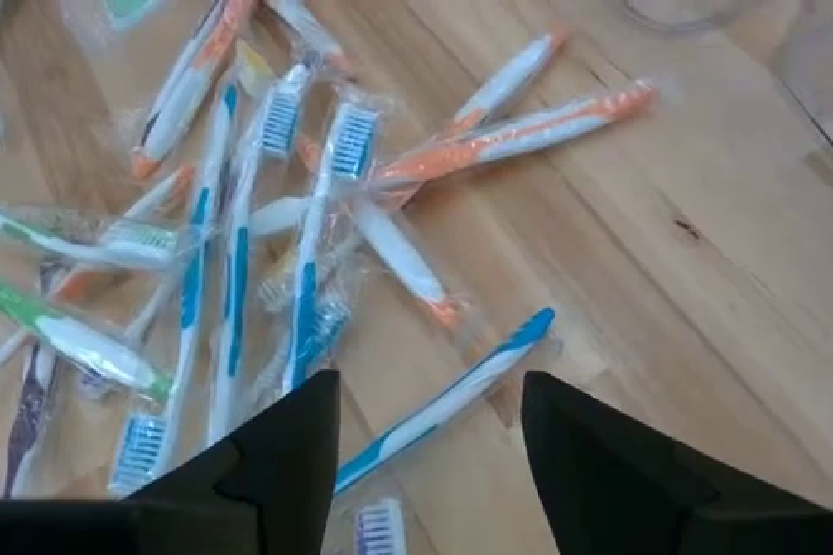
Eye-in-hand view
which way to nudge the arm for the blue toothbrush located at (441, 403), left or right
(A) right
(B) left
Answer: (A)
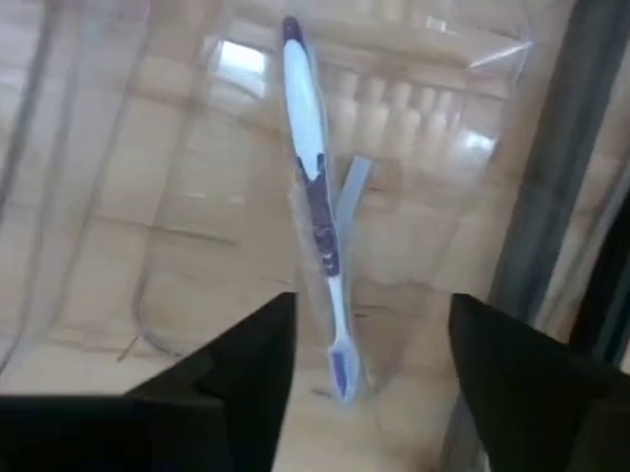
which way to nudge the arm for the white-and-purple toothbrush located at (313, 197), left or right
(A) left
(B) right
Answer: (A)
